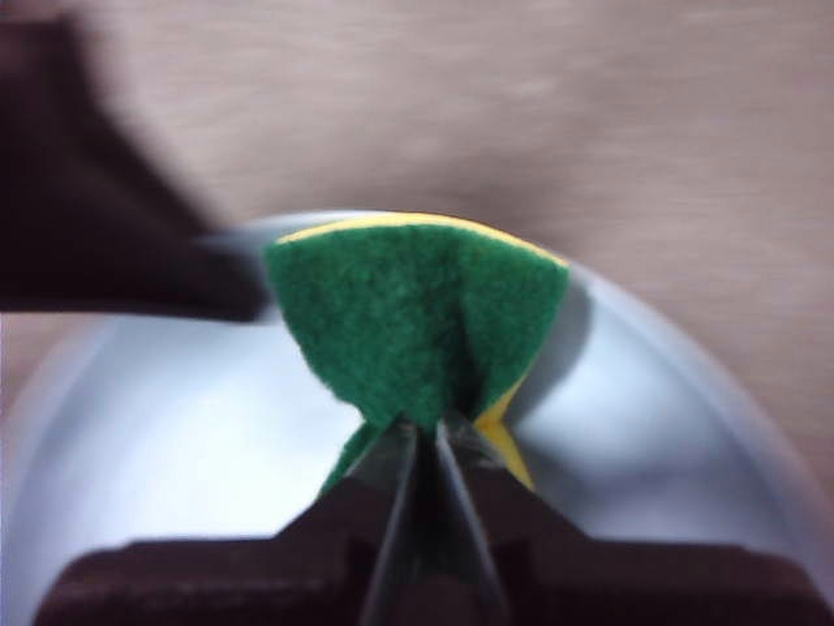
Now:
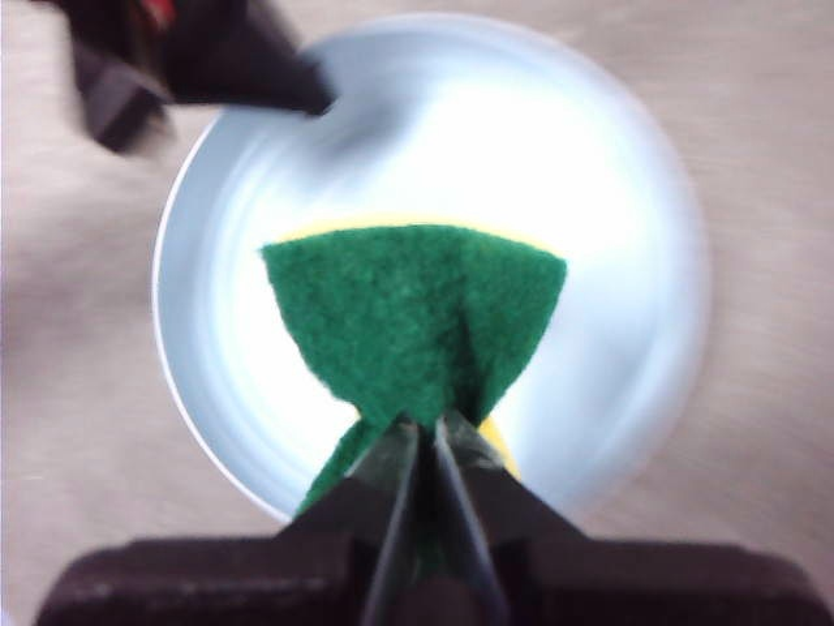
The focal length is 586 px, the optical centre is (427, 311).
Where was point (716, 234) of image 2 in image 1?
[728, 282]
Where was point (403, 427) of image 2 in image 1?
on the gripper
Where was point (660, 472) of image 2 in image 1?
hidden
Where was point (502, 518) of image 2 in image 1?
on the gripper
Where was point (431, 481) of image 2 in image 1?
on the gripper
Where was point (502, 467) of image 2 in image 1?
on the gripper
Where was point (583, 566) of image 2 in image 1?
on the gripper
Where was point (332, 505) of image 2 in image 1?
on the gripper
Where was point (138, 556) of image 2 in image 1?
on the gripper
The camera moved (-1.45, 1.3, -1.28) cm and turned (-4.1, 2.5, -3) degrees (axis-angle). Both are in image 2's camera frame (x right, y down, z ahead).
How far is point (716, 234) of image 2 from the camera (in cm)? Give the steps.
Same point in image 1: (728, 282)
Lens distortion: small
Corrected for the turn = (728, 282) rotated by (4.1, -2.5, 3) degrees = (700, 256)
Shift in y = 256 - 234 = 22 px
Pixels from centre = 256 - 311 = -55 px
Depth = (focal length * move down - pixels from centre * move ahead) / shift = (586 * 1.3 - (-55) * (-1.28)) / 22 = (761.8 - 70.4) / 22 = 691.4 / 22 = 31.4 cm
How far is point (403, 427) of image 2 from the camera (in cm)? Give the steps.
Same point in image 1: it moves with the camera, so can't triangulate
Depth by eye ~ 11.9 cm
